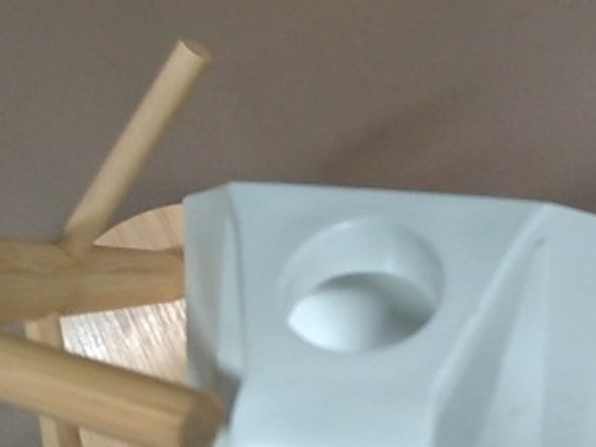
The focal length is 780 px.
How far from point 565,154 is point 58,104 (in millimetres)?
250

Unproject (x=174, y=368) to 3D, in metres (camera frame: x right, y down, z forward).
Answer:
(-0.058, 0.070, 0.381)

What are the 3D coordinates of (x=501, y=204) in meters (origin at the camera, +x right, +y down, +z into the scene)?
(0.031, -0.003, 0.115)

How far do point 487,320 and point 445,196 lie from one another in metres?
0.022

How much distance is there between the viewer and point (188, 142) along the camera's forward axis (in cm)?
39.8

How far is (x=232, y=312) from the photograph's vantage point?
0.113 m

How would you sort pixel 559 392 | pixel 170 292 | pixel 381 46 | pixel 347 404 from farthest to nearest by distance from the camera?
1. pixel 381 46
2. pixel 170 292
3. pixel 559 392
4. pixel 347 404

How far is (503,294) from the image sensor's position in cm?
10.7

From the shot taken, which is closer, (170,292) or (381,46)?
(170,292)

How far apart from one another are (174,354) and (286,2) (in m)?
0.180

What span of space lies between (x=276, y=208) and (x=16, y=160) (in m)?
0.315

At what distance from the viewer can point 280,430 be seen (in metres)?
0.096

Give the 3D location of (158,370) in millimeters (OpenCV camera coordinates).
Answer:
(-65, 71, 383)

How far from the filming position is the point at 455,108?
1.260 feet

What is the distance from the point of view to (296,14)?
396mm

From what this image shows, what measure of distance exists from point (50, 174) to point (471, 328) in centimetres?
33.5

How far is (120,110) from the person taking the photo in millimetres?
403

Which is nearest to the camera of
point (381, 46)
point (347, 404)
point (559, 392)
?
point (347, 404)

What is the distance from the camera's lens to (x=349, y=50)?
1.286 feet

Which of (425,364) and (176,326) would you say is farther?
(176,326)

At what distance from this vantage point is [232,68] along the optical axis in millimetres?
398
